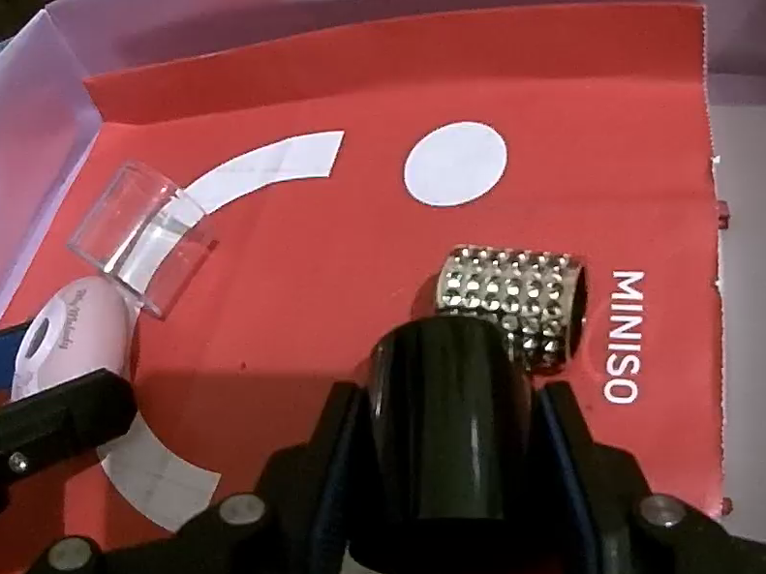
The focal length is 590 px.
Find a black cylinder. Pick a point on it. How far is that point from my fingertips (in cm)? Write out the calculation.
Where the fingertips would meet: at (452, 413), depth ≈ 12.9 cm
Black cylinder: at (444, 510), depth ≈ 8.4 cm
Forward = object depth - fingertip depth = 8.4 - 12.9 = -4.5 cm
Right of the fingertips ≈ -0.2 cm
Down from the fingertips ≈ 0.3 cm
Total distance = √(forward² + right² + down²) = √((-4.5)² + (-0.2)² + 0.3²) = 4.5 cm
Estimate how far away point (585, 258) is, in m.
0.147
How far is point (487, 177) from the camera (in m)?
0.171
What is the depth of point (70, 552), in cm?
6.1
